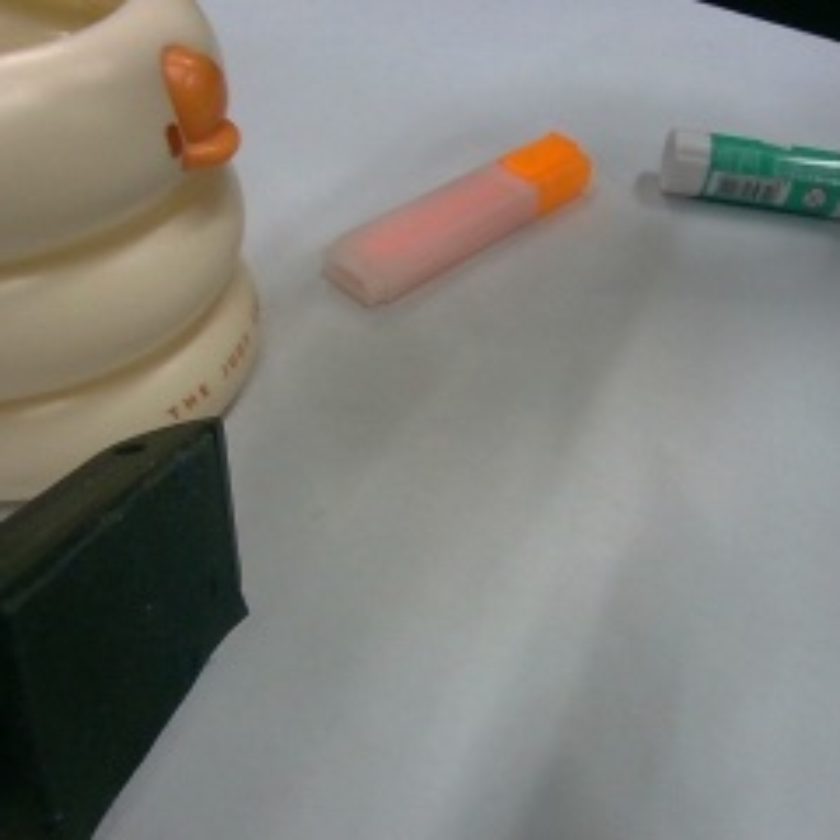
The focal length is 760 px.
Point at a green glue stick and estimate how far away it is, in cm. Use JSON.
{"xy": [782, 180], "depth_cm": 30.4}
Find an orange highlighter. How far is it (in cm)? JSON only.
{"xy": [463, 211], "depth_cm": 26.1}
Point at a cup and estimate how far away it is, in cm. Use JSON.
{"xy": [8, 264], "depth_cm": 13.4}
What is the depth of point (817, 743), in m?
0.168
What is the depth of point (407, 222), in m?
0.250
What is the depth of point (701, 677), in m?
0.174
